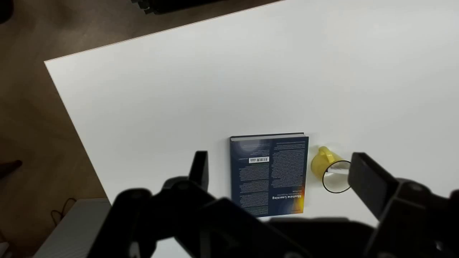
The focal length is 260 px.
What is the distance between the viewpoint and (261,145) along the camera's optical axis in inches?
26.95

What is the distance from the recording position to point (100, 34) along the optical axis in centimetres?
126.8

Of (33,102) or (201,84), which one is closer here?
(201,84)

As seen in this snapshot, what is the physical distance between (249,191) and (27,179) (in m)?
1.371

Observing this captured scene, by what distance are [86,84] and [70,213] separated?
3.419 feet

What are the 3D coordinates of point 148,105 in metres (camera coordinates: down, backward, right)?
(-0.063, -0.659, -0.205)

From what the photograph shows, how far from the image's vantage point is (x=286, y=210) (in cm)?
75.6

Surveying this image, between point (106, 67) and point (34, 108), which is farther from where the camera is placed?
point (34, 108)

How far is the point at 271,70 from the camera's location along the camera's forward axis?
0.671 m

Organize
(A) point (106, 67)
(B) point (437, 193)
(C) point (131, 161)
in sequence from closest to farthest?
1. (A) point (106, 67)
2. (C) point (131, 161)
3. (B) point (437, 193)

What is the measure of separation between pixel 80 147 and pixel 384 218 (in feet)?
5.218

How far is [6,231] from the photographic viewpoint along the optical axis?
1.521 m

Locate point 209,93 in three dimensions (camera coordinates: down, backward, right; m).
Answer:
(-0.094, -0.670, -0.053)

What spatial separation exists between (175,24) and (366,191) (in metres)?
1.327

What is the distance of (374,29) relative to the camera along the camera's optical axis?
671 mm

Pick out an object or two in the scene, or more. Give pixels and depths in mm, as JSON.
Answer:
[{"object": "book", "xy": [269, 179], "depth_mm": 718}, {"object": "marker", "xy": [337, 171], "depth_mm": 709}, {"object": "mug", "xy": [318, 166], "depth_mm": 703}]

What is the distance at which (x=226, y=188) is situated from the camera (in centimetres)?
75.9

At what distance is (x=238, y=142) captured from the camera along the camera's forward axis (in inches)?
26.52
